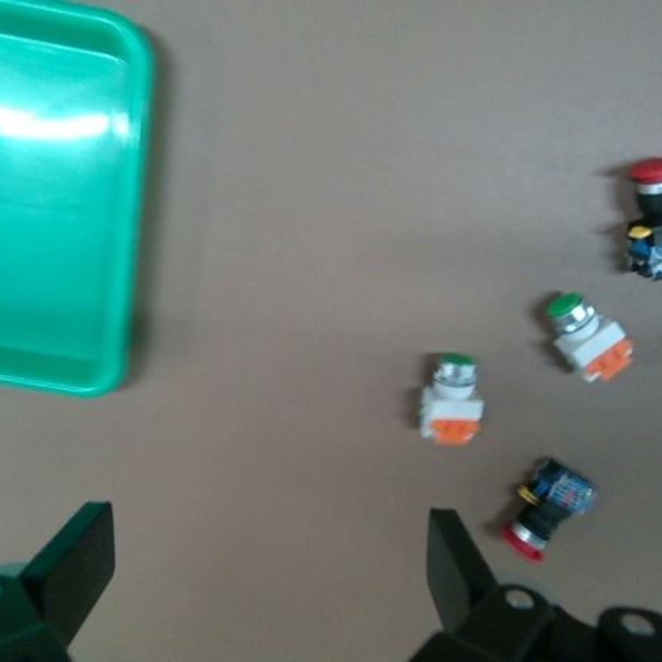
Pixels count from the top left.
<question>Checking: how far is the green buttons at (451, 399) from my camera right now?
A: 12.2 cm B: 38.6 cm C: 68.7 cm D: 21.7 cm</question>
<answer>B</answer>
<question>How far do I need to slide sideways to line up with the green buttons at (451, 399)?
A: right by 11.6 cm B: left by 11.6 cm</question>
<answer>A</answer>
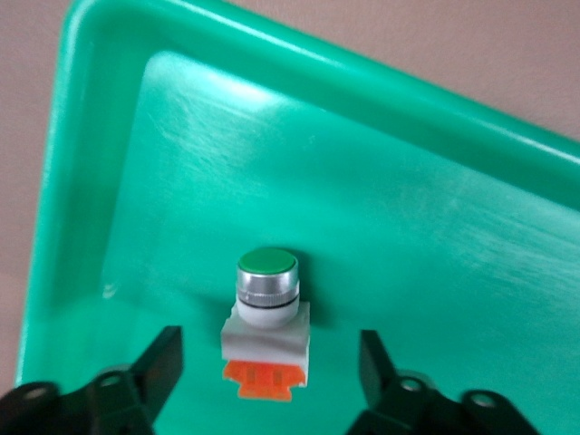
<question>Checking: how far is the green-capped button at (265, 313) from my camera right now?
A: 14.6 cm B: 38.0 cm C: 23.6 cm D: 9.1 cm</question>
<answer>A</answer>
